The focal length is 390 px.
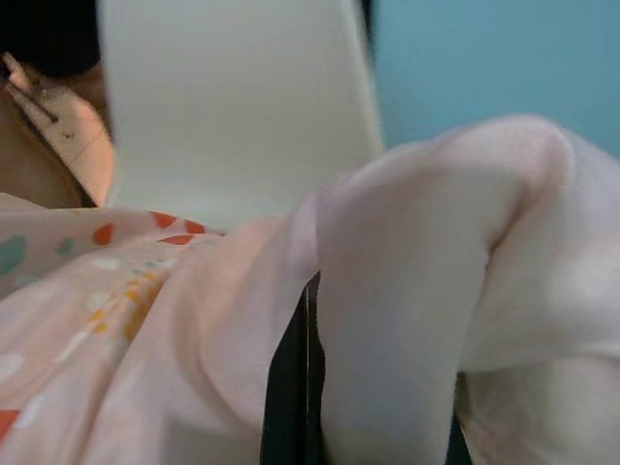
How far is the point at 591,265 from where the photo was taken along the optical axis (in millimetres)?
67

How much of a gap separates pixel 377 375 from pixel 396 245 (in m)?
0.02

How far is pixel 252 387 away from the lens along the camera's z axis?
10.6 centimetres

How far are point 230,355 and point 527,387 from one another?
7.6 cm

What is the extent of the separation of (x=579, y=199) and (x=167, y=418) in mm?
113

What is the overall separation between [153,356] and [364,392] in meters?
0.09

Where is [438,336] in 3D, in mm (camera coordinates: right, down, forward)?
(20, 17, 60)

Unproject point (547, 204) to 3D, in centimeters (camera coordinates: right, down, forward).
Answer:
(4.1, -0.4, 6.7)

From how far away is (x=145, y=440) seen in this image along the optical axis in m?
0.11

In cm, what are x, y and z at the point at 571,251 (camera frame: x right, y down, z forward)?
(4.5, 0.4, 6.7)

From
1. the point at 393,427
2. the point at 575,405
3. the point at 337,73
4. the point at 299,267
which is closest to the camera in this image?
the point at 393,427

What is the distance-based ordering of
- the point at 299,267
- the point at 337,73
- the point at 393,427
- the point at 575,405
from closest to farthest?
the point at 393,427 → the point at 575,405 → the point at 299,267 → the point at 337,73

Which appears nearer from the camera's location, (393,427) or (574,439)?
(393,427)

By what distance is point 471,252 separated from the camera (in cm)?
6.4

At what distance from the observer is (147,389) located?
0.12 metres

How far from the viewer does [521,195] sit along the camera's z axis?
68 mm

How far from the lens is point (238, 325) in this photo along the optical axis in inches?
4.66

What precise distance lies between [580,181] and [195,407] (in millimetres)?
108

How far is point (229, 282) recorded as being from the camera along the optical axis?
144 mm

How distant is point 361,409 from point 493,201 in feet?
0.13

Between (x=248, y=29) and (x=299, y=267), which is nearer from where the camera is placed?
(x=299, y=267)

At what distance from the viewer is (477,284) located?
64mm

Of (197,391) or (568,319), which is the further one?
(197,391)
